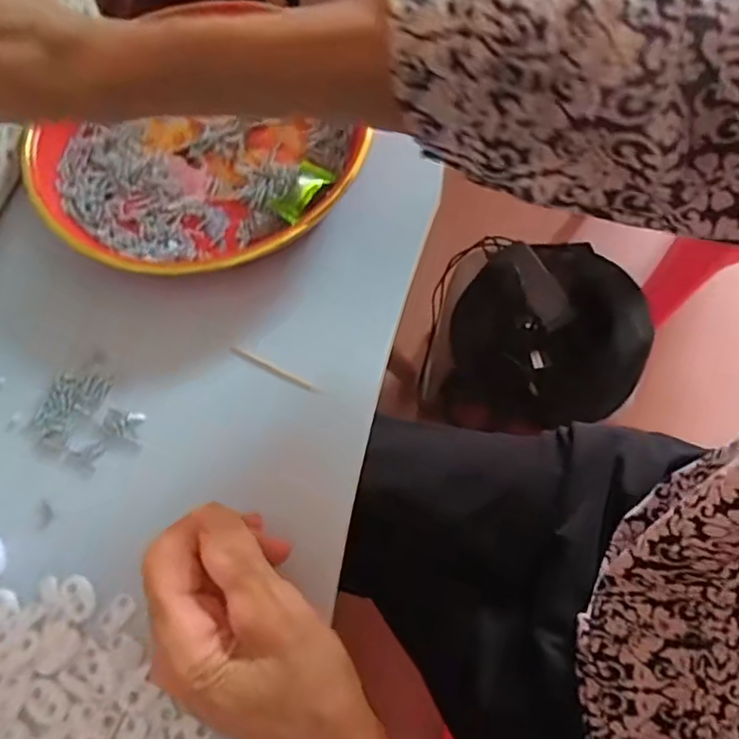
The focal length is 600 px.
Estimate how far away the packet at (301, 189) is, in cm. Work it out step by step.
Opposite edges: (323, 167), (277, 215)
Real span ≈ 4.2 cm
Apparent span = √((323 - 277)² + (215 - 167)²) = 66 px
Depth = focal length · real span / apparent span = 600 · 4.2 / 66 = 38.2 cm
